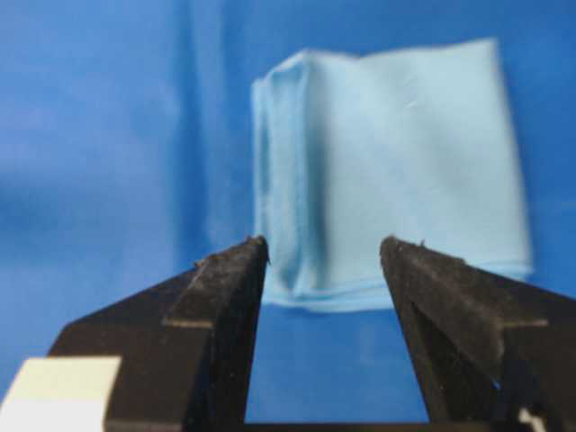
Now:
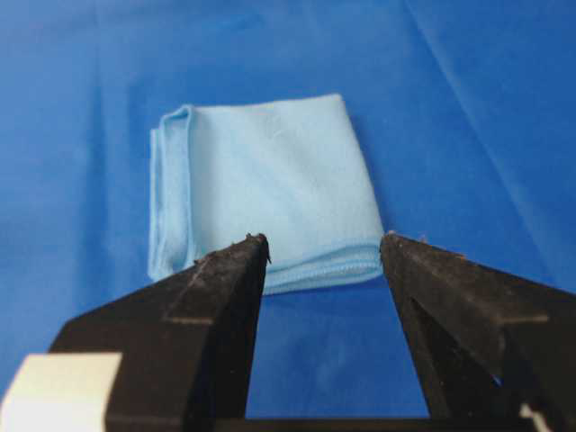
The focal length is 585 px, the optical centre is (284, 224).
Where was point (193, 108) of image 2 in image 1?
[307, 60]
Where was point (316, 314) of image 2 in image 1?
hidden
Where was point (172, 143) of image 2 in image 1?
[280, 109]
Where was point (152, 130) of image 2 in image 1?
[256, 85]
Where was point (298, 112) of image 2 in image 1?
[436, 67]
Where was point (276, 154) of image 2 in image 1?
[407, 130]
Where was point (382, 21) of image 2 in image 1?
out of view
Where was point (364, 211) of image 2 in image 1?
[513, 219]
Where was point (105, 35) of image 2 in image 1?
out of view
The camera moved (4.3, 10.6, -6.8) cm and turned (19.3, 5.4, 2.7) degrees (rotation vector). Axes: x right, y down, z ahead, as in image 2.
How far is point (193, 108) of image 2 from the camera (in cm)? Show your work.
In image 1: (307, 60)
Lens distortion: small
Corrected for the turn = (307, 60) rotated by (-19.3, -5.4, -2.7) degrees = (249, 262)
Shift in y = 262 - 108 = 154 px
Pixels from centre = 262 - 224 = 38 px
Depth = (focal length * move down - pixels from centre * move ahead) / shift = (585 * 10.6 - 38 * (-6.8)) / 154 = (6201 - (-258.4)) / 154 = 6459.4 / 154 = 41.9 cm
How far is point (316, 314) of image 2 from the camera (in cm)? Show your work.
In image 1: hidden, so can't triangulate
Depth by eye: about 34.4 cm
